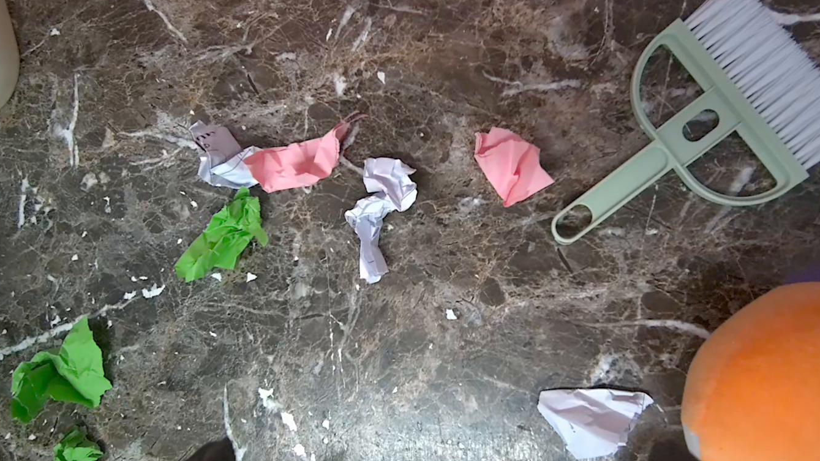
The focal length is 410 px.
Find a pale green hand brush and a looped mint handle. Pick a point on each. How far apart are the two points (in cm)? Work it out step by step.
Pale green hand brush: pixel (770, 95), depth ≈ 23.0 cm
Looped mint handle: pixel (672, 150), depth ≈ 24.0 cm
Gap across the image ≈ 5.6 cm
Depth gap = 24.0 - 23.0 = 1.0 cm
Distance = sqrt(gap across the image^2 + depth gap^2) = sqrt(5.6^2 + 1.0^2) = 5.7 cm
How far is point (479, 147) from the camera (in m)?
0.26
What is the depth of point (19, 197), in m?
0.35
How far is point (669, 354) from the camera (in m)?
0.24
